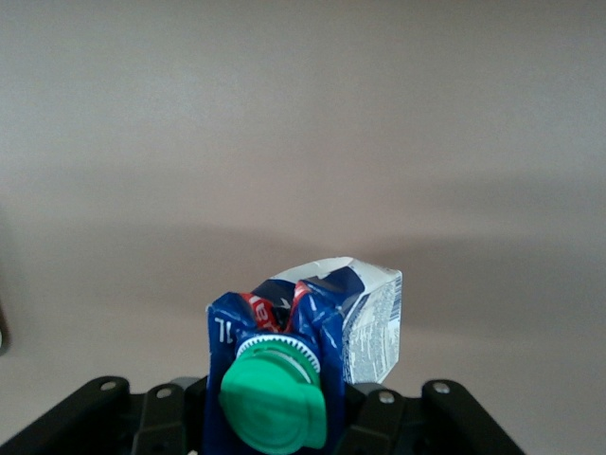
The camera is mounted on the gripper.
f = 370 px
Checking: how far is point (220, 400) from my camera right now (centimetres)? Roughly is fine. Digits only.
11
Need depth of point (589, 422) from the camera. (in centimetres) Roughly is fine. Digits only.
39
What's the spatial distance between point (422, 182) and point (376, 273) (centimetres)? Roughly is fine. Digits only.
20
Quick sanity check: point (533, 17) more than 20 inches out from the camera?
No
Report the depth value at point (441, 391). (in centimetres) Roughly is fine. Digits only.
10
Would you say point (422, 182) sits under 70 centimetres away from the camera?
Yes
